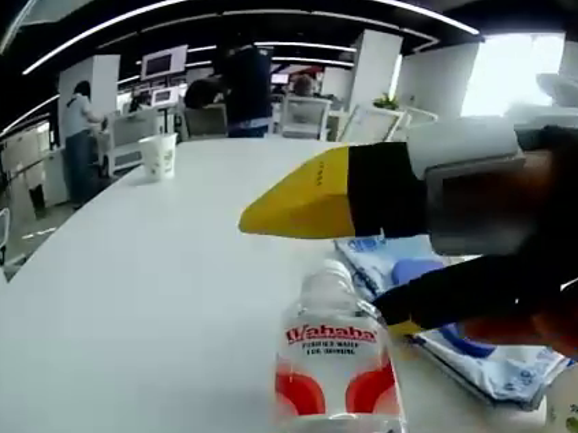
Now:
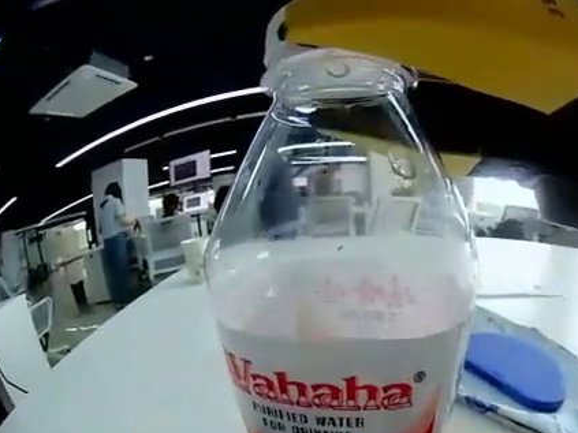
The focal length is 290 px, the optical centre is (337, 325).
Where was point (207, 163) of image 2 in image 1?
[182, 57]
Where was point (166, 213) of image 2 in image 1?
[133, 108]
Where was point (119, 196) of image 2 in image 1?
[87, 93]
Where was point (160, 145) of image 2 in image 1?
[136, 40]
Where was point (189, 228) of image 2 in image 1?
[154, 123]
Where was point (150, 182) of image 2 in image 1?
[121, 77]
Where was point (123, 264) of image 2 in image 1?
[83, 163]
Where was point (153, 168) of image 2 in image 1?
[125, 63]
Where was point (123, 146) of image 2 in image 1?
[96, 44]
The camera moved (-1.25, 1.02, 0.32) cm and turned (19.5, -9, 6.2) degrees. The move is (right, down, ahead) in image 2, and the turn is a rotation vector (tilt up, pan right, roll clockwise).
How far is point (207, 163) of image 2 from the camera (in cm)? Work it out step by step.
Same point in image 1: (182, 57)
Lens distortion: too large to triangulate
Depth ≈ 259.0 cm
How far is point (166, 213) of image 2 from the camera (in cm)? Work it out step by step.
Same point in image 1: (133, 108)
Lens distortion: too large to triangulate
Depth ≈ 232.0 cm
